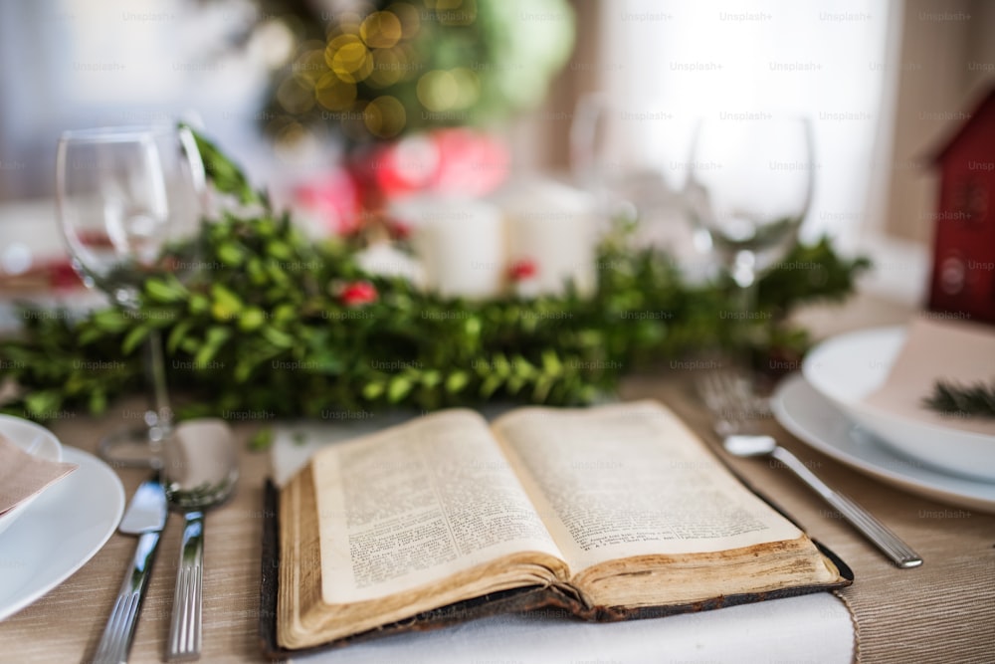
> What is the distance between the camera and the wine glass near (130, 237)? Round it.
That's 0.65 m.
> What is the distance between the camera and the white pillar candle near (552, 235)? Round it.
That's 0.81 m.
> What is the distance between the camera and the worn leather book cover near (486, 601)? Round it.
That's 0.51 m.
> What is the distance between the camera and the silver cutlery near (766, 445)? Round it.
That's 0.67 m.
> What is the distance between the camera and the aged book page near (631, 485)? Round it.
That's 0.59 m.
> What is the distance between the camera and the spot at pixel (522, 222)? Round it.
That's 0.82 m.
